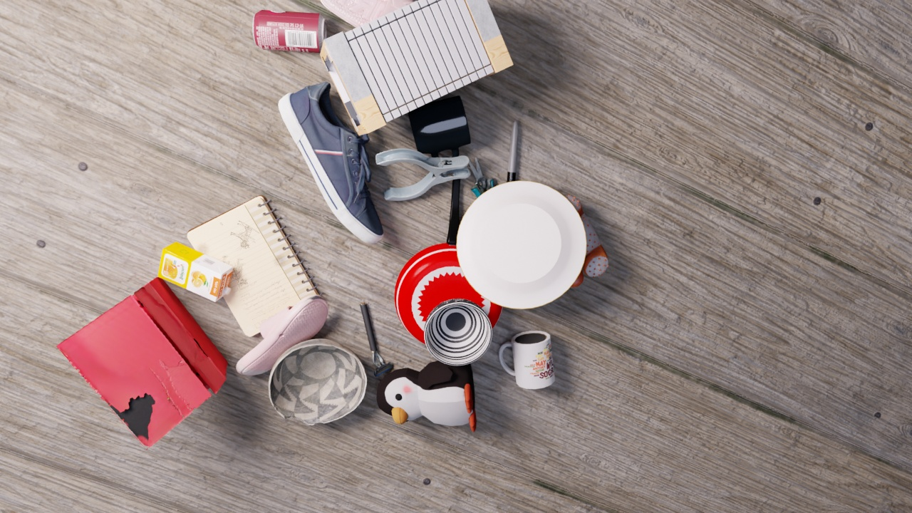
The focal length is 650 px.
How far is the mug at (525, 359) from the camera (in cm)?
126.1
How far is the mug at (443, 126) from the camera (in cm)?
114.8
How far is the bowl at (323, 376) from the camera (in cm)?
122.2
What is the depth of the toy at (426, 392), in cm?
124.2
